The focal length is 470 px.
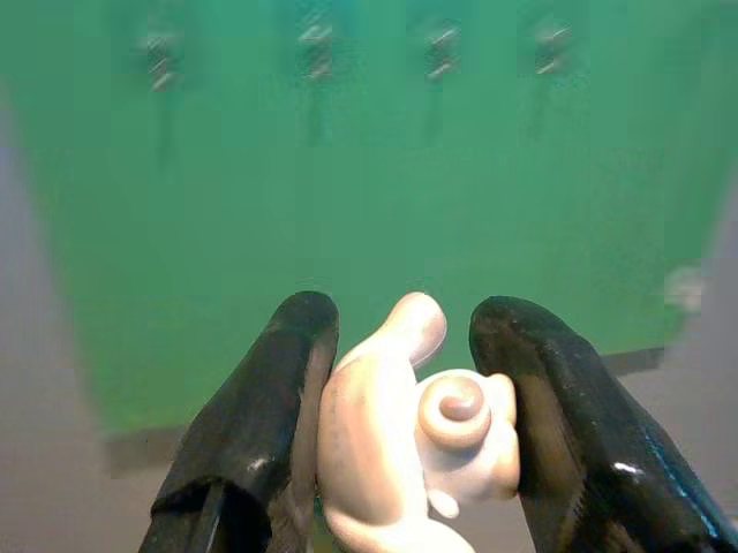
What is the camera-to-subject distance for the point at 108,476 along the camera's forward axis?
0.469m

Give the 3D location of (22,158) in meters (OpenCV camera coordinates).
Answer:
(-0.225, -0.077, 0.299)

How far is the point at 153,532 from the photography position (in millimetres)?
57

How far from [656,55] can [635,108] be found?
4.0cm

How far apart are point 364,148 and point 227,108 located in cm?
9.9

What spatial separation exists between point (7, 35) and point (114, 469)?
39.1cm

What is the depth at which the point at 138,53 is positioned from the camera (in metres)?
0.284

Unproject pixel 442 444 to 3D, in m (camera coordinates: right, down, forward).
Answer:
(0.011, 0.025, 0.070)

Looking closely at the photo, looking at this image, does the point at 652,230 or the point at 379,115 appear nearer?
the point at 379,115

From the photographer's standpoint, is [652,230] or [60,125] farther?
[652,230]

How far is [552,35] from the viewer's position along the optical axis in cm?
33.7

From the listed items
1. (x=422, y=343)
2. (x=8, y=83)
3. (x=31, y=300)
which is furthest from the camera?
(x=31, y=300)

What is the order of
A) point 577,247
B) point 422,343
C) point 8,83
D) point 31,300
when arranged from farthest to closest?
point 577,247, point 31,300, point 8,83, point 422,343

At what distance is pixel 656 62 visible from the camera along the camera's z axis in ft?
1.206

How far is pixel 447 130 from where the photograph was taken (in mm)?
353

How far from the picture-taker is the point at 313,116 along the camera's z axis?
32.6cm

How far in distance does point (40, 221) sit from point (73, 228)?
0.020 m

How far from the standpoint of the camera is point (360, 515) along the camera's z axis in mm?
67

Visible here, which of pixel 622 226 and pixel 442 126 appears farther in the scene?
pixel 622 226

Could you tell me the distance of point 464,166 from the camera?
0.371 meters

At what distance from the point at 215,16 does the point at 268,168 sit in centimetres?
10.0

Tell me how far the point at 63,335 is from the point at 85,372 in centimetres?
4.0

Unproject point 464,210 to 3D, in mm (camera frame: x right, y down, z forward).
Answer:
(78, -56, 390)
